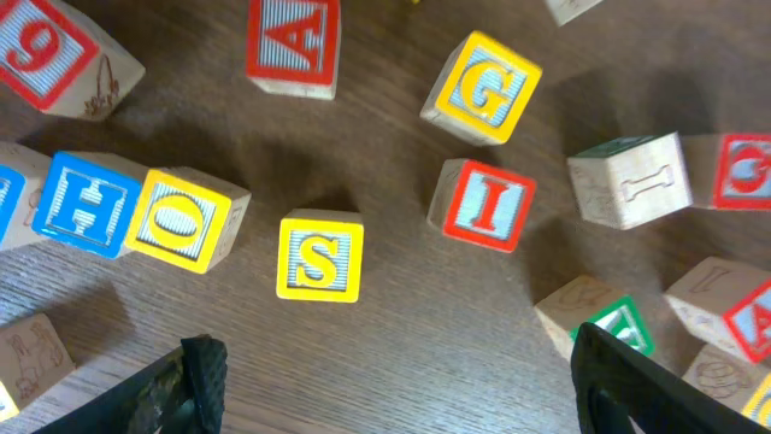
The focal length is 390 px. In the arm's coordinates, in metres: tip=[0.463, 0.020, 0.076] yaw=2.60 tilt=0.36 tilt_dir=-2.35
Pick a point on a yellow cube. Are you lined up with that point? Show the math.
Yellow cube: pixel (322, 234)
Where the gripper would land: (366, 270)
Error right in the picture ≈ -0.018 m
Error up in the picture ≈ 0.022 m
Picture right, in the arm's axes = (cos(yaw), sin(yaw)) = (cos(2.60), sin(2.60)) = (-0.857, 0.516)
Picture up, in the arm's axes = (-sin(yaw), cos(yaw)) = (-0.516, -0.857)
Move = error right × picture right + error up × picture up = -0.018 × (-0.857, 0.516) + 0.022 × (-0.516, -0.857) = (0.004, -0.028) m
New position = tip + move = (0.463, 0.020) + (0.004, -0.028) = (0.467, -0.008) m
Distance to move = √(0.004² + (-0.028)²) = 0.028 m
Lined up (within 0.02 m)? 0.028 ≥ 0.02, so no
